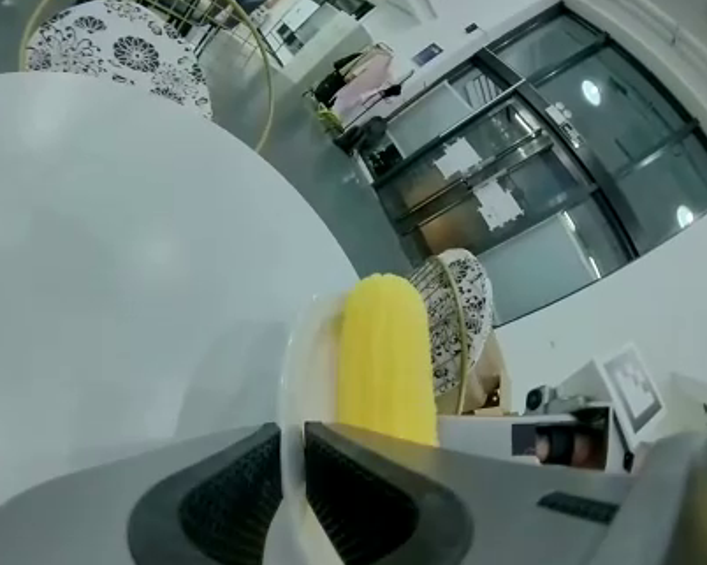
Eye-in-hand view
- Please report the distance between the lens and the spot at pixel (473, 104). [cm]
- ~344.8 centimetres
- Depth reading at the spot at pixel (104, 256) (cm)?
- ~10.8 centimetres
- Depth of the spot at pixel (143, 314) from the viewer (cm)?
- ~11.6 centimetres
